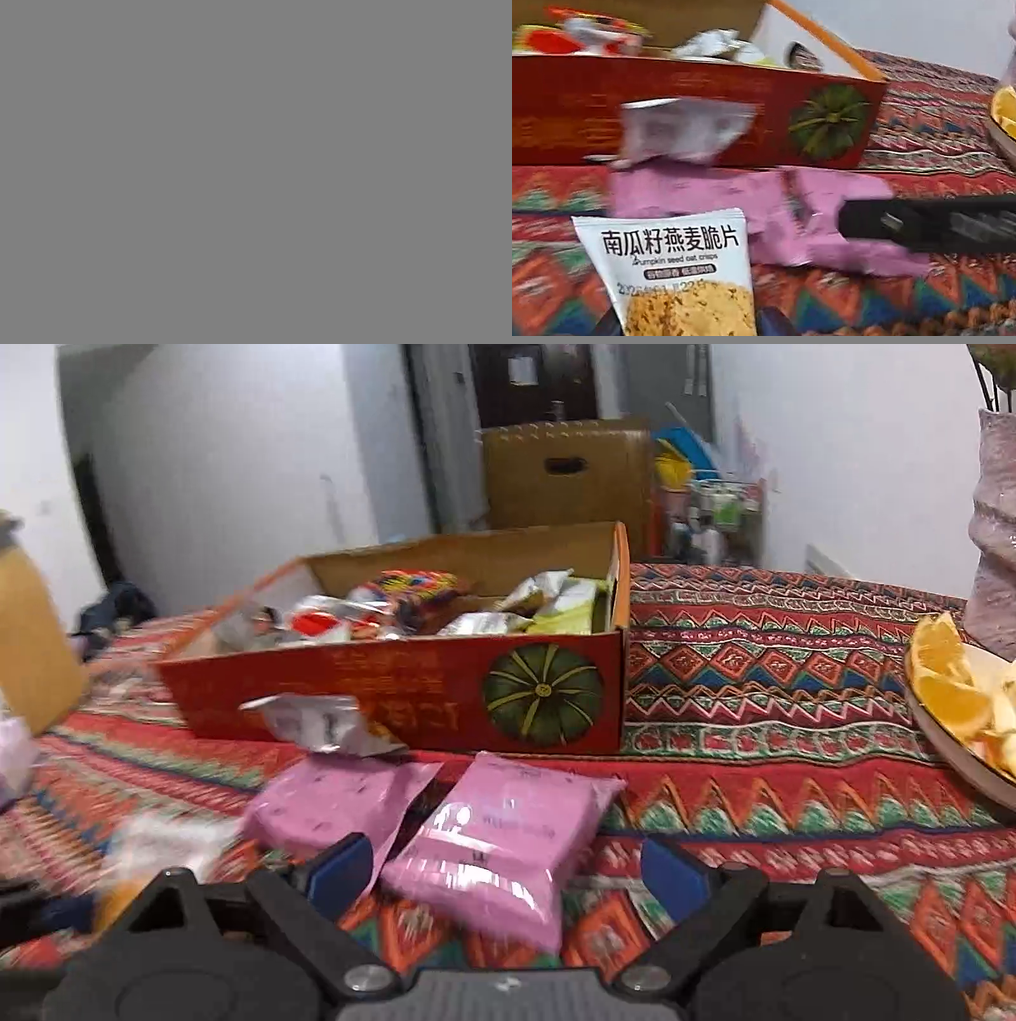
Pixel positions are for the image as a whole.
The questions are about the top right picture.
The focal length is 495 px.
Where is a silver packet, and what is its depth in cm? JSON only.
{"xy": [682, 133], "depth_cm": 24.4}
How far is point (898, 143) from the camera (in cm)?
39.7
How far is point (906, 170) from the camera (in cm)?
35.7
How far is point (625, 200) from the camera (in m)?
0.24
